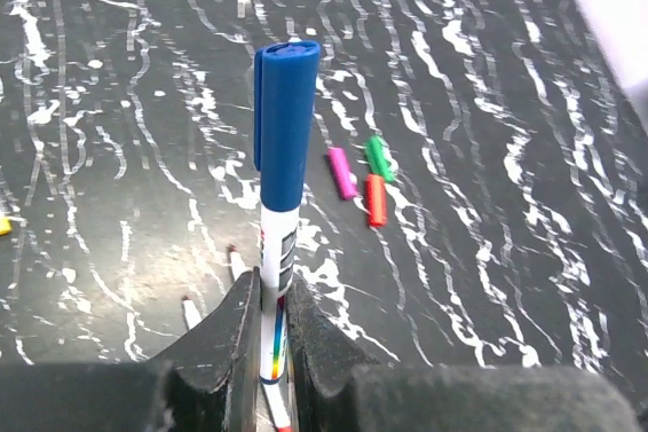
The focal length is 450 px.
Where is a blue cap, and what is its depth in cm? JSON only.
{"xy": [285, 67], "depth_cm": 8.5}
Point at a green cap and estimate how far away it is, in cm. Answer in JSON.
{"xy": [374, 147], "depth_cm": 38.3}
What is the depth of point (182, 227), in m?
0.316
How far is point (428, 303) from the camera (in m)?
0.374
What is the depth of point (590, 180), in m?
0.491
